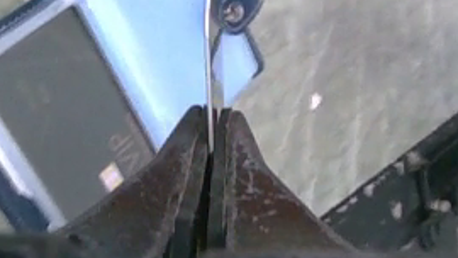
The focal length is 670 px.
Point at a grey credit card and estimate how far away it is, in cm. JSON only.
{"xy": [53, 94], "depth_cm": 28.4}
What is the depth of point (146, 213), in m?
0.086
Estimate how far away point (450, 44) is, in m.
0.545
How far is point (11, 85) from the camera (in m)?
0.269
